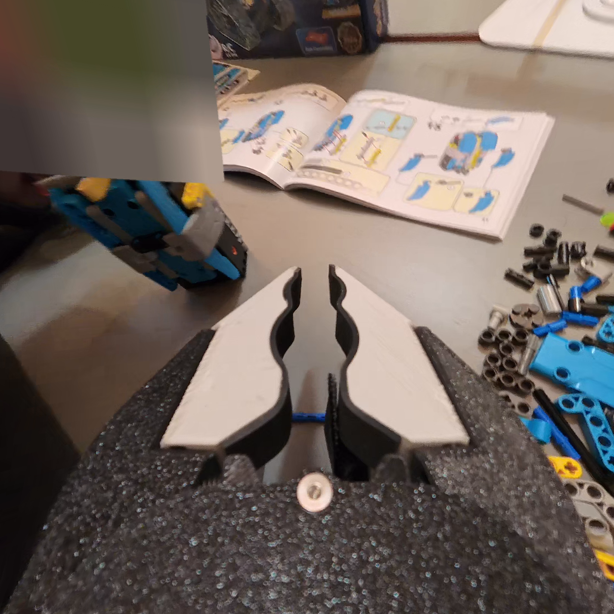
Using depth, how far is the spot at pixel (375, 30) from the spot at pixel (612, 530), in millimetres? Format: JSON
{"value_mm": 461}
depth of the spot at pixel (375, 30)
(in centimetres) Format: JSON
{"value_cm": 33.4}
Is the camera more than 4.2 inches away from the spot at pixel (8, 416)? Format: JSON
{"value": true}
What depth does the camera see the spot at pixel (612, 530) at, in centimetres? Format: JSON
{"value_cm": 11.5}
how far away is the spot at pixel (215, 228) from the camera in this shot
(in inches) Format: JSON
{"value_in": 7.8}
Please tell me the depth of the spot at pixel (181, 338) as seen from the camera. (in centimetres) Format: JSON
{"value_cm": 23.4}
